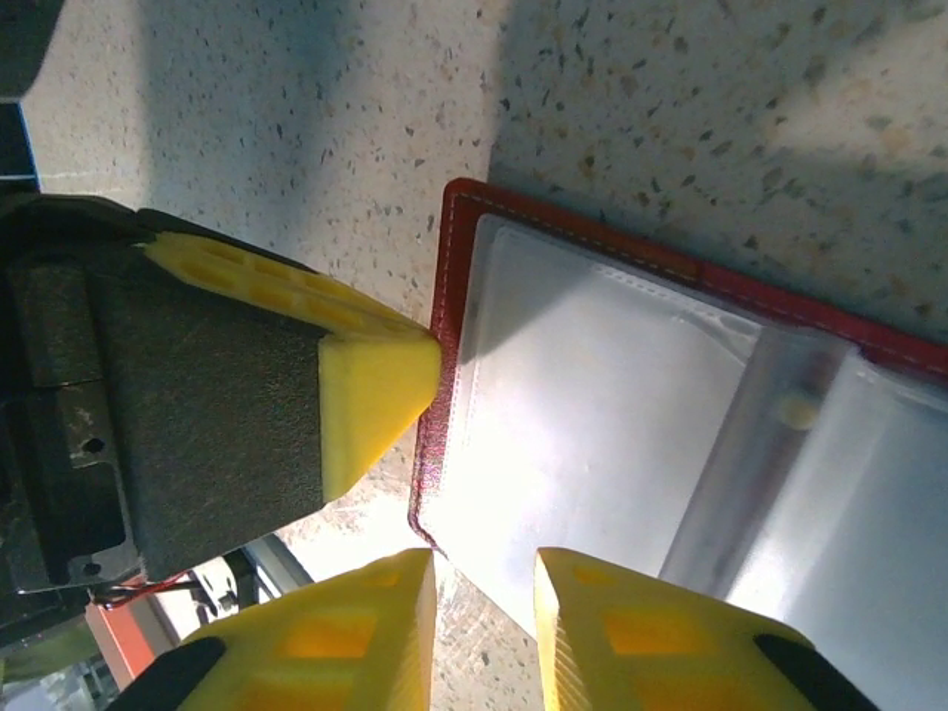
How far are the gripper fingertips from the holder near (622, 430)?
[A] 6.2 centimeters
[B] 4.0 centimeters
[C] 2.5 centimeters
B

